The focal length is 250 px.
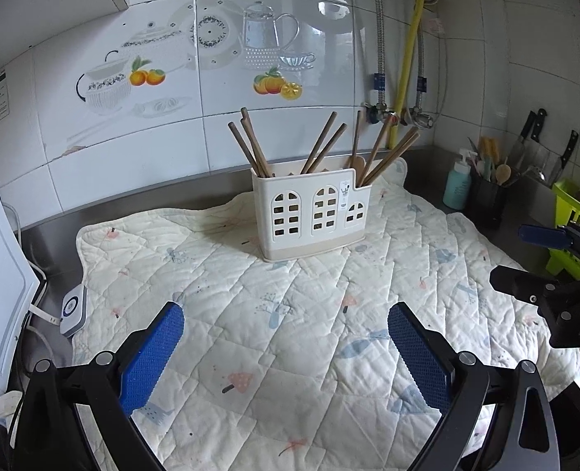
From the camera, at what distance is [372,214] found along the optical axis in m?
0.530

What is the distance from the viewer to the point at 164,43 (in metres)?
0.302

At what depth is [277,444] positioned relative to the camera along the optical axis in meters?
0.178

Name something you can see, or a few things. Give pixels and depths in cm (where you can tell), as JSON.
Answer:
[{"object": "wooden spoon", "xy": [359, 165]}, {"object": "white utensil holder", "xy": [311, 214], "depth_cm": 38.3}, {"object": "quilted cloth", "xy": [283, 337], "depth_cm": 28.8}, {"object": "tiled wall", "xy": [200, 89], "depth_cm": 37.7}]

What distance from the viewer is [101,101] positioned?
30.3cm

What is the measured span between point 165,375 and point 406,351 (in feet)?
0.860

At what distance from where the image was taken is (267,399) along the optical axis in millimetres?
220

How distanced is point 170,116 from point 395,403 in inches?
20.97

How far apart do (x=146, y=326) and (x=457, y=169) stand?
734mm

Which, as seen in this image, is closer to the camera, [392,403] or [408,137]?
[392,403]

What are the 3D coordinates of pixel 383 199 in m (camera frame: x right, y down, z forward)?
(0.232, -0.088, 0.596)

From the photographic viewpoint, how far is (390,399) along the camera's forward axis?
0.211 meters

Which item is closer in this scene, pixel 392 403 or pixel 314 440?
pixel 314 440

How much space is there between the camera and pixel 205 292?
349 millimetres

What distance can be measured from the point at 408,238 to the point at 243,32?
0.499 metres

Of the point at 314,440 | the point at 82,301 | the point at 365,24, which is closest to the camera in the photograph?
the point at 314,440

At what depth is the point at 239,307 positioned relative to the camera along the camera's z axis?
327mm

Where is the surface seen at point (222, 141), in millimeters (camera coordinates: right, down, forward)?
(-126, -178, 445)
